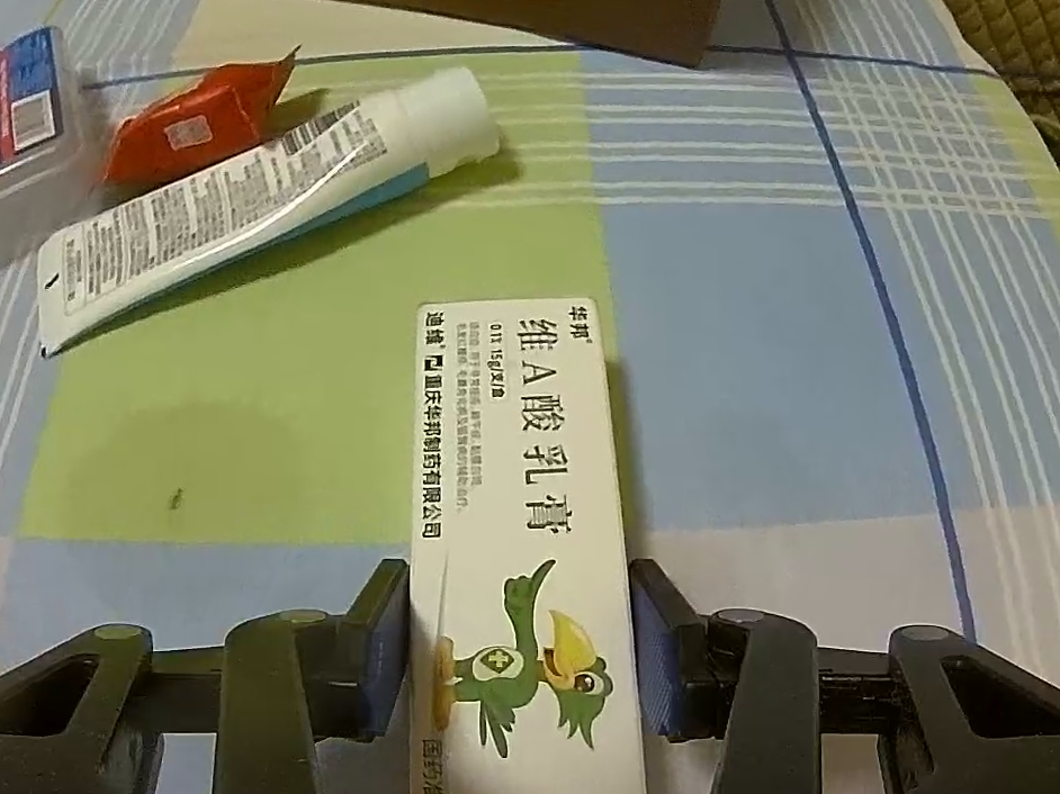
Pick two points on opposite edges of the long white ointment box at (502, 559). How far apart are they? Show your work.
True span ≈ 3.4 cm
Edge pixels: (412, 566), (626, 551)
Apparent span = √((626 − 412)² + (566 − 551)²) = 215 px
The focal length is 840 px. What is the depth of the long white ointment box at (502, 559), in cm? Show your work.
Depth = focal length × true span / apparent span = 840 × 3.4 / 215 = 13.3 cm
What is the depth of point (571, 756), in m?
0.114
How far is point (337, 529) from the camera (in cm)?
18.1
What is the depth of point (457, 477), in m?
0.140
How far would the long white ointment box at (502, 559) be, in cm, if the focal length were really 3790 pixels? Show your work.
Depth = focal length × true span / apparent span = 3790 × 3.4 / 215 = 59.9 cm
